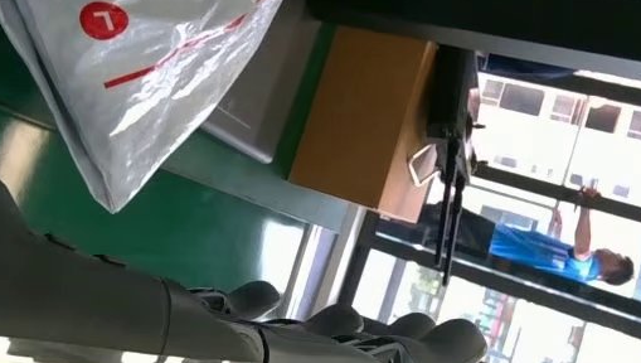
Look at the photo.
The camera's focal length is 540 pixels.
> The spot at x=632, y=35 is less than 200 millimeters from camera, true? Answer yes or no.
no
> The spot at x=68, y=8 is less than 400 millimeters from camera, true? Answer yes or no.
yes
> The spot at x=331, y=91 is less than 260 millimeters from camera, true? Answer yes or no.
no
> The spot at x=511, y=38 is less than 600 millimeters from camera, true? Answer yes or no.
yes
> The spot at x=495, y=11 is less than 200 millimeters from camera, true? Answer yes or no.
no
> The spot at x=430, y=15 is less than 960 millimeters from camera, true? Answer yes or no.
yes
